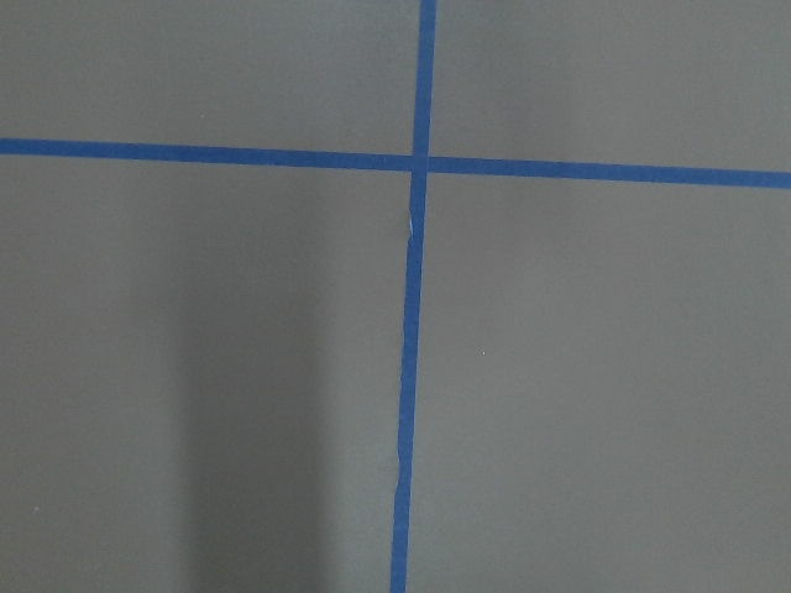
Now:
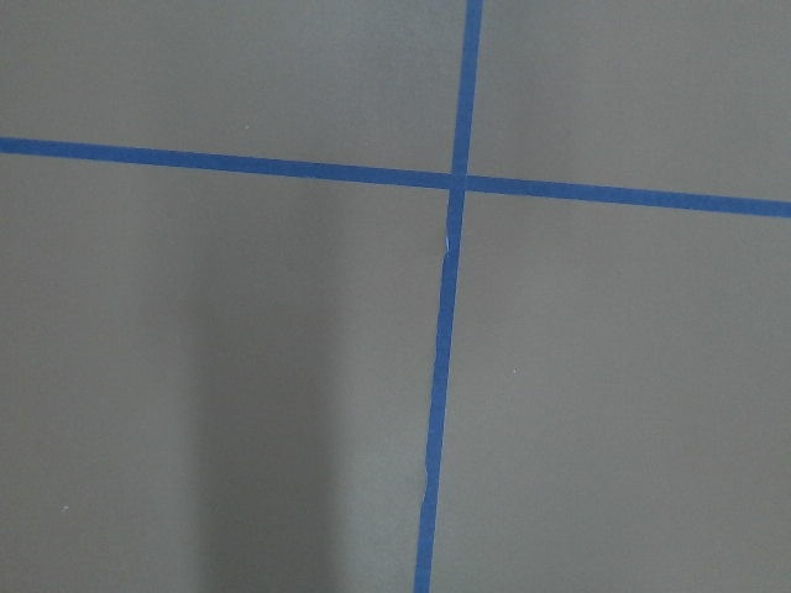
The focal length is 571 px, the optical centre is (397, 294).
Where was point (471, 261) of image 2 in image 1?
[436, 243]
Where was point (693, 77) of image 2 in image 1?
[656, 47]
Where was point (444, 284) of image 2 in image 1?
[409, 268]
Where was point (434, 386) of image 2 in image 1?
[403, 371]
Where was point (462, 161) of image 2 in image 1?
[423, 142]
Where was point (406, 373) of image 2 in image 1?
[374, 360]
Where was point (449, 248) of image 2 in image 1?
[413, 231]
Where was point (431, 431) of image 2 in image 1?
[402, 417]
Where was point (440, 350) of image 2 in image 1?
[408, 335]
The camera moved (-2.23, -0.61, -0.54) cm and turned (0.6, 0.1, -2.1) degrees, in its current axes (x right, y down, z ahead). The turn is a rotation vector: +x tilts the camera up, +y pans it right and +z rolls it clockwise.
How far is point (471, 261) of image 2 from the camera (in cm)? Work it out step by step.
Match in image 1: (436, 243)
Lens distortion: small
Corrected for the turn = (436, 243) rotated by (-0.6, -0.1, 2.1) degrees = (437, 250)
Parallax in x = 437 - 471 = -34 px
Pixels from centre = 437 - 397 = 40 px
Depth = (focal length * move right - pixels from centre * move ahead) / parallax = (571 * (-2.23) - 40 * (-0.54)) / (-34) = (-1273.33 - (-21.6)) / (-34) = -1251.73 / (-34) = 36.8 cm
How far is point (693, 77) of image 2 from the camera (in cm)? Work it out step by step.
Match in image 1: (656, 47)
Lens distortion: small
Corrected for the turn = (656, 47) rotated by (-0.6, -0.1, 2.1) degrees = (662, 64)
Parallax in x = 662 - 693 = -31 px
Pixels from centre = 662 - 397 = 265 px
Depth = (focal length * move right - pixels from centre * move ahead) / parallax = (571 * (-2.23) - 265 * (-0.54)) / (-31) = (-1273.33 - (-143.1)) / (-31) = -1130.23 / (-31) = 36.5 cm
